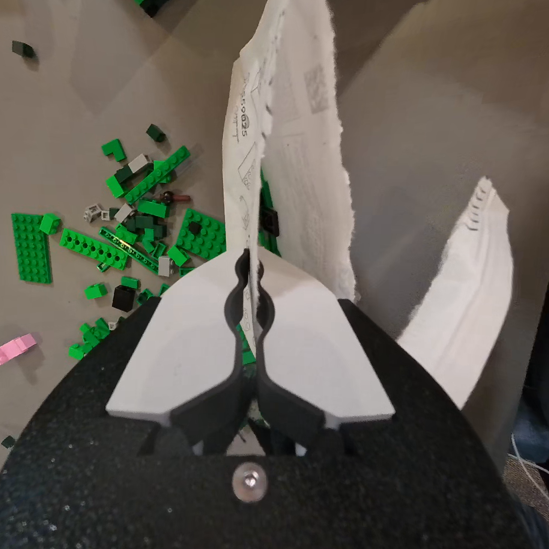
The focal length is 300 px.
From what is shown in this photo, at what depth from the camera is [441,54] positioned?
196mm

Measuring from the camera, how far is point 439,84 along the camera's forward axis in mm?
200

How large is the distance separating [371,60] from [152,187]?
175mm

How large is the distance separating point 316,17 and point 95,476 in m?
0.125

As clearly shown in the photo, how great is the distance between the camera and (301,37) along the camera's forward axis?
0.093m

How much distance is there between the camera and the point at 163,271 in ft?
0.808

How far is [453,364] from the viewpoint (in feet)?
0.446

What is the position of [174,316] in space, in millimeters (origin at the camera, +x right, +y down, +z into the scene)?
(-30, 12, 86)

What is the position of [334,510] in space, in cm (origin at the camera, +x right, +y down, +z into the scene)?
(0.9, 3.6, 4.8)

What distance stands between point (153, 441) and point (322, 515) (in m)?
0.033

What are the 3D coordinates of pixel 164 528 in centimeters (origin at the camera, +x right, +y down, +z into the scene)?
(-1.6, 3.7, 4.3)

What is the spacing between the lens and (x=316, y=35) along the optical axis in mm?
91

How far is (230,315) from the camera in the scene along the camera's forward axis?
0.315ft

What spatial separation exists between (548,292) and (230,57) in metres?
0.332

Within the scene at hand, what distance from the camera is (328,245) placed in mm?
119

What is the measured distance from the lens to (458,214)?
0.219 metres
